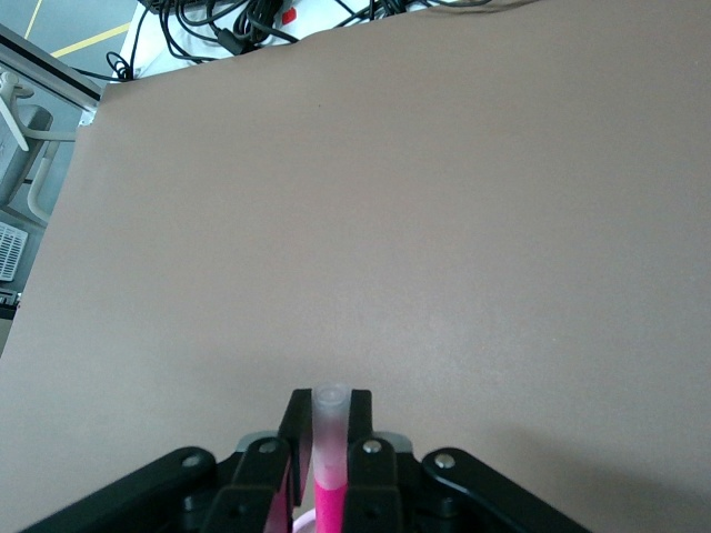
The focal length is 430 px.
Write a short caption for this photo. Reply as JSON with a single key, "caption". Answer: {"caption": "A black gripper holds a pink object with a translucent top over a plain tabletop"}
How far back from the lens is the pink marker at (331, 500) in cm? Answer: 15.5
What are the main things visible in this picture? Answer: Black gripper, pink object, tabletop, black cables, floor
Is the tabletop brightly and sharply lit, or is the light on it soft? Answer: Soft, with faint shadows
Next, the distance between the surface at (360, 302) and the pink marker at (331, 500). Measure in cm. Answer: 20.5
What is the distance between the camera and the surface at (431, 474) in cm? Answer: 10.7
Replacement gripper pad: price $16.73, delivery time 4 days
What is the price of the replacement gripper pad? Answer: $16.73
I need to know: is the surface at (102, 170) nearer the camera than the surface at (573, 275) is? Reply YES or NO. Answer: NO
